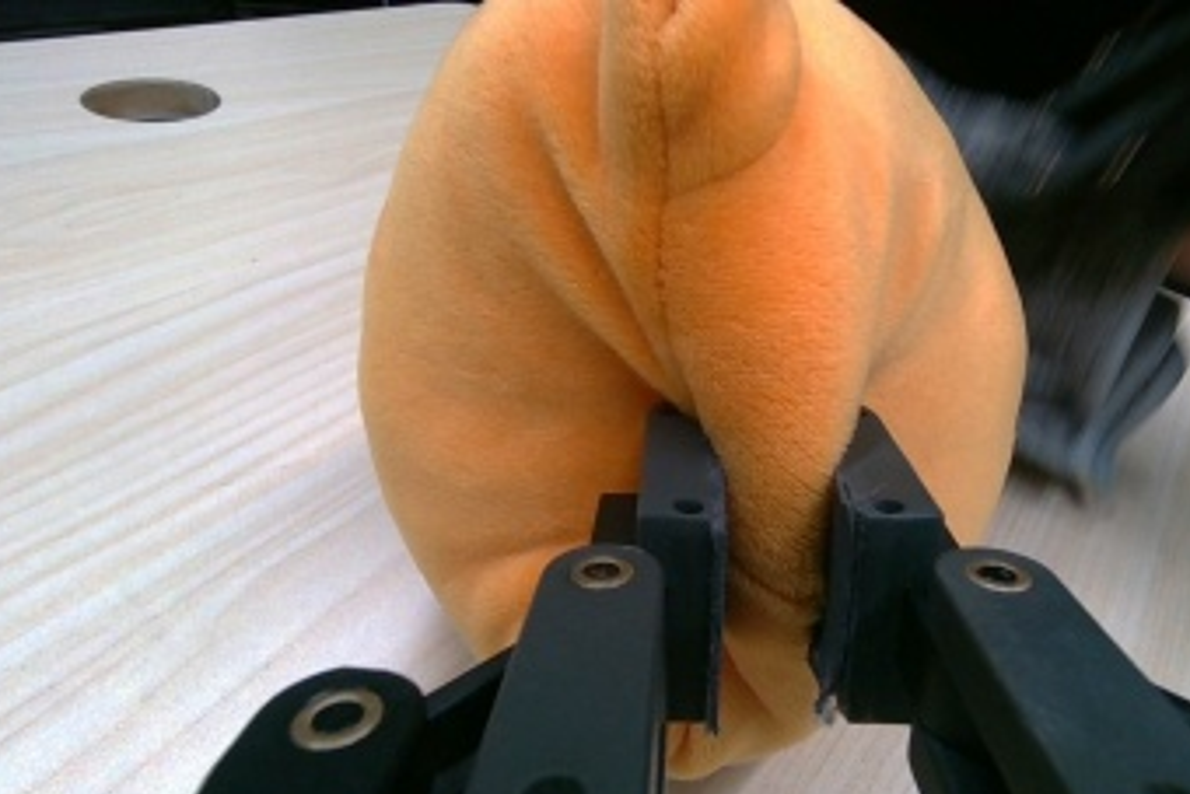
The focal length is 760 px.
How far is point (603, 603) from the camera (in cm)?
6.7
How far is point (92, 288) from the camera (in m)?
0.22
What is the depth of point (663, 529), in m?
0.08
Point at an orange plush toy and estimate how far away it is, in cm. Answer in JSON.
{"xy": [684, 229], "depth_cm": 7.7}
